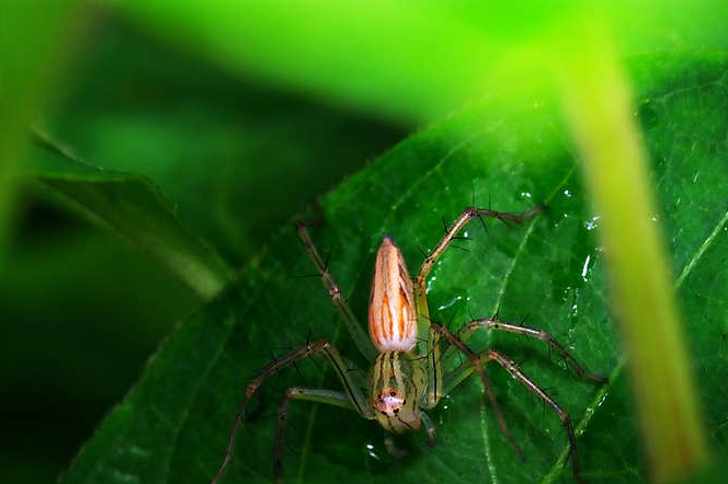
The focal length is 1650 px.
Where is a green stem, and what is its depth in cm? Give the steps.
Pixel: (634, 257)
Edge pixels: (584, 24), (680, 481)
Apparent size = sqrt((680 - 584)^2 + (481 - 24)^2) = 467 px
True size ≈ 2.0 cm
Depth = focal length * true size / apparent size = 1650 * 2.0 / 467 = 7.1 cm
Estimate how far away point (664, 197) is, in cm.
10.0
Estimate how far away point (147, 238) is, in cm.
10.5
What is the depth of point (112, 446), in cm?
10.4
